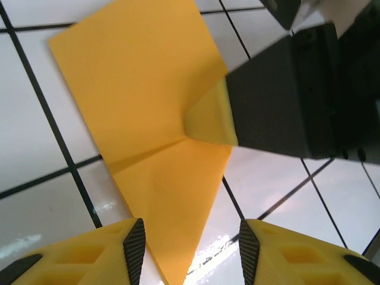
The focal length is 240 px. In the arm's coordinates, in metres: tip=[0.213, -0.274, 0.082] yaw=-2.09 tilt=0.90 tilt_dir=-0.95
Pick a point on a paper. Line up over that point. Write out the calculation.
Paper: at (142, 95)
Where the gripper would land: (140, 227)
Gap right in the picture ≈ -0.006 m
Gap up in the picture ≈ 0.097 m
Picture right, in the arm's axes = (cos(yaw), sin(yaw)) = (cos(-2.09), sin(-2.09)) = (-0.496, -0.868)
Picture up, in the arm's axes = (-sin(yaw), cos(yaw)) = (0.868, -0.496)
Move = gap right × picture right + gap up × picture up = -0.006 × (-0.496, -0.868) + 0.097 × (0.868, -0.496) = (0.087, -0.043) m
New position = tip + move = (0.213, -0.274) + (0.087, -0.043) = (0.300, -0.317) m
Distance to move = √(0.087² + (-0.043)²) = 0.097 m
Lined up already (within 0.02 m)? 0.097 ≥ 0.02, so no
